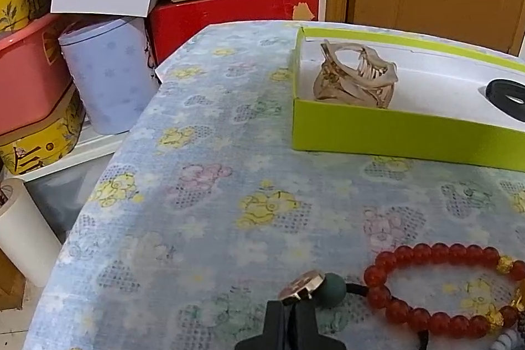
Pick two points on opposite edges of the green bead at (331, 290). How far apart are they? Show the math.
Actual size ≈ 1.4 cm
Edges: (322, 307), (340, 276)
Apparent size = √((340 − 322)² + (307 − 276)²) = 36 px
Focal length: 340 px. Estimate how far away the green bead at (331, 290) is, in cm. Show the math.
Depth = focal length × actual size / apparent size = 340 × 1.4 / 36 = 13.2 cm
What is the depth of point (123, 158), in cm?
19.4
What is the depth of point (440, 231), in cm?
15.9
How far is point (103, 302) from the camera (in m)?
0.130
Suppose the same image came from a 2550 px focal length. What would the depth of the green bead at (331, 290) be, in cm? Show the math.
Depth = focal length × actual size / apparent size = 2550 × 1.4 / 36 = 99.2 cm
